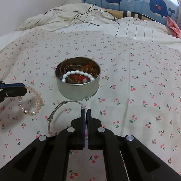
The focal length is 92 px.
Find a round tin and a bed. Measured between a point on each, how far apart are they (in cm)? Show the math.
Round tin: pixel (77, 85), depth ≈ 15.9 cm
Bed: pixel (137, 94), depth ≈ 17.2 cm
Difference in the image plane ≈ 12.6 cm
Depth difference = 17.2 - 15.9 = 1.3 cm
Distance = sqrt(difference in the image plane^2 + depth difference^2) = sqrt(12.6^2 + 1.3^2) = 12.7 cm
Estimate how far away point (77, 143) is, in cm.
6.5
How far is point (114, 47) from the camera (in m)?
0.31
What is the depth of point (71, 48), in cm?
32.4
